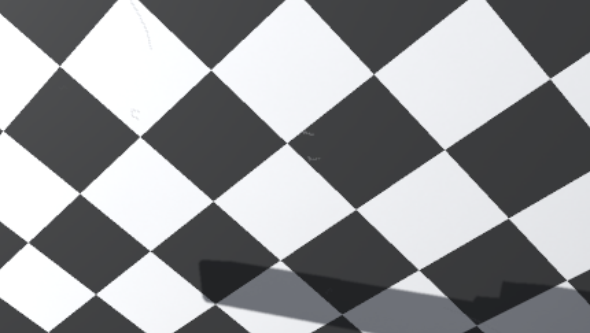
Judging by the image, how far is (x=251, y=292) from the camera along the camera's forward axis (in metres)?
0.146

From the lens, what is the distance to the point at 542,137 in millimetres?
125

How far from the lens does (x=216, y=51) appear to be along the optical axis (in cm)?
11.7

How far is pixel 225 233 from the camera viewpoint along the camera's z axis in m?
0.138

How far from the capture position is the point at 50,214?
136mm

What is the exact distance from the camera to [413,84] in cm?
12.0
